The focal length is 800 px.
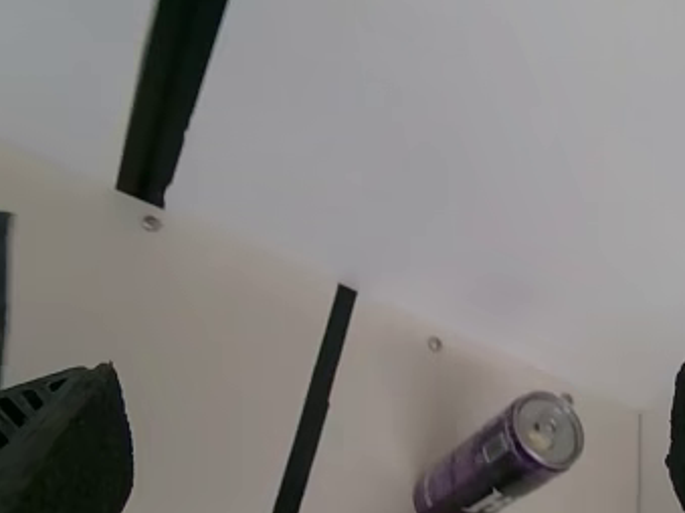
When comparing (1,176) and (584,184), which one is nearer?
(584,184)

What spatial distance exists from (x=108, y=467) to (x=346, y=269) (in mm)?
575

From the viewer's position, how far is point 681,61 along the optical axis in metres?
0.466

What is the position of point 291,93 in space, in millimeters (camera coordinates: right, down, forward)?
(-32, -108, 557)

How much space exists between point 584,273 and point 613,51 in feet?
0.670

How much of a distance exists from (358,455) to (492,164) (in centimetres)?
24.4

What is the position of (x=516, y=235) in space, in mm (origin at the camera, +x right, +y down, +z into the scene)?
(134, -17, 607)

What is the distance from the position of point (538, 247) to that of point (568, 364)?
6.17 inches

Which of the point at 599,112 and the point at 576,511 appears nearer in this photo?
the point at 599,112

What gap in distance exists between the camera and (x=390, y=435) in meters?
0.633

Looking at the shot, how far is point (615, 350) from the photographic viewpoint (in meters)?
0.681

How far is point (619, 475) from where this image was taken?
69.1cm

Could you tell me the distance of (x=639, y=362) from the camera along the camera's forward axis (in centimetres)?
68.5

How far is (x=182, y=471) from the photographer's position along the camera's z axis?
0.559 m

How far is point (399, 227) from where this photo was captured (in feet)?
2.073

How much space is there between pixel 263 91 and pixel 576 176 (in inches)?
8.78

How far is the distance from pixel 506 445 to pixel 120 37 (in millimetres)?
366

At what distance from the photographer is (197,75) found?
1.853 ft

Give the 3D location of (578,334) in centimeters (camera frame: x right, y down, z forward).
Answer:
(20.7, 6.8, 67.6)

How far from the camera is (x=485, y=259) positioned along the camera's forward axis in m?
0.636
